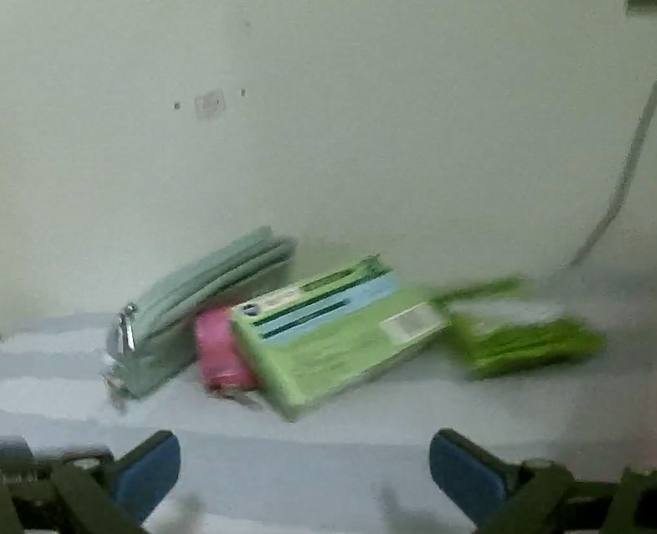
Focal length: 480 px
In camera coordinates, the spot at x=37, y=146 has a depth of 51.7cm.
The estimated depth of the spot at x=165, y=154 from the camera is 48.0cm.
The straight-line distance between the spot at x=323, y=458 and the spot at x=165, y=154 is 37.1cm.
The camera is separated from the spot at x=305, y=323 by 28.8cm.
